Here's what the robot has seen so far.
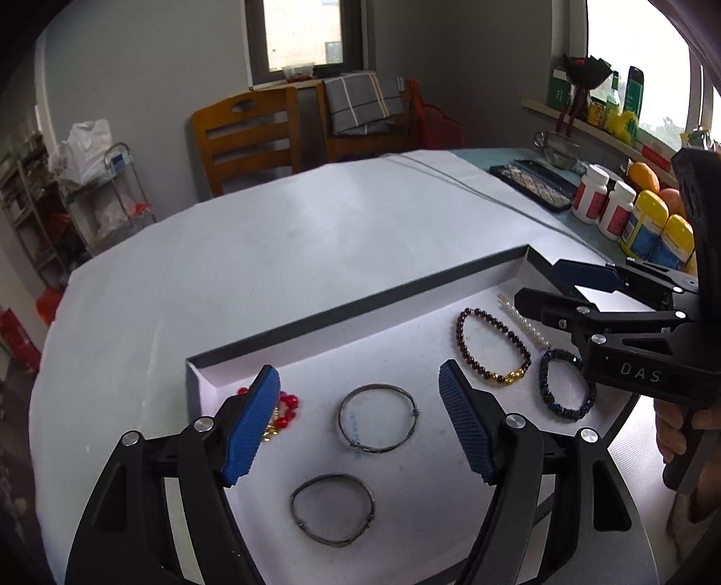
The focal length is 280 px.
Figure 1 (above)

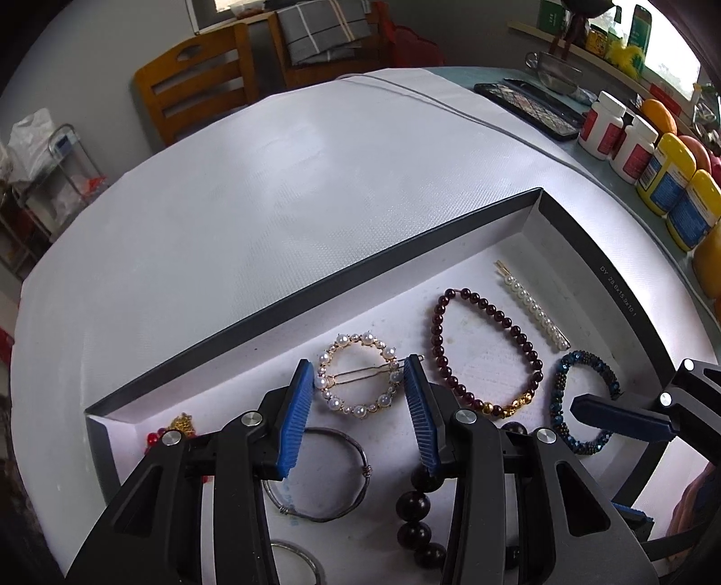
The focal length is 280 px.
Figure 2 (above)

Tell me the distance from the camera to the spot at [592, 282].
roughly 4.9 in

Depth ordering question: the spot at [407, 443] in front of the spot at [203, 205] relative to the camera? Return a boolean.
true

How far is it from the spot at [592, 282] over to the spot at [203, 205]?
roughly 11.5 in

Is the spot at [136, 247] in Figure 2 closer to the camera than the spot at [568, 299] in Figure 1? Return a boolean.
false

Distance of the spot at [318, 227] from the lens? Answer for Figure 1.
roughly 12.5 in

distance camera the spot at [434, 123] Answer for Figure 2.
roughly 9.5 in

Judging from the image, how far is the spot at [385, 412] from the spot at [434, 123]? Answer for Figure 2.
roughly 10.8 in

